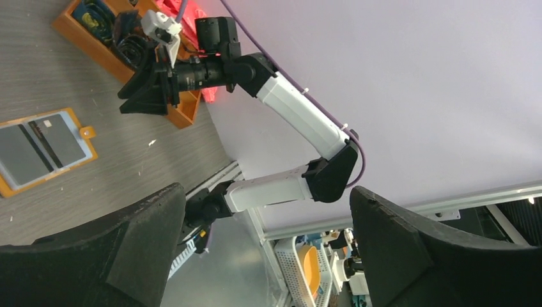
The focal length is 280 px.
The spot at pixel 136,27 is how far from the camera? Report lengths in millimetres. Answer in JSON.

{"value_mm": 599}

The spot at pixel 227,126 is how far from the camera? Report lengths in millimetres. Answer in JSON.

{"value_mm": 940}

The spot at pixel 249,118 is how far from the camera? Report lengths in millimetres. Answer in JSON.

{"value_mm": 905}

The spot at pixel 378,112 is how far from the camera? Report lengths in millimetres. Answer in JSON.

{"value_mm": 761}

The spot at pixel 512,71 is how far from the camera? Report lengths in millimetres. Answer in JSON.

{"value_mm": 631}

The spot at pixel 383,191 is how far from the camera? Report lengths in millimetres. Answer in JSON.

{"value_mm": 820}

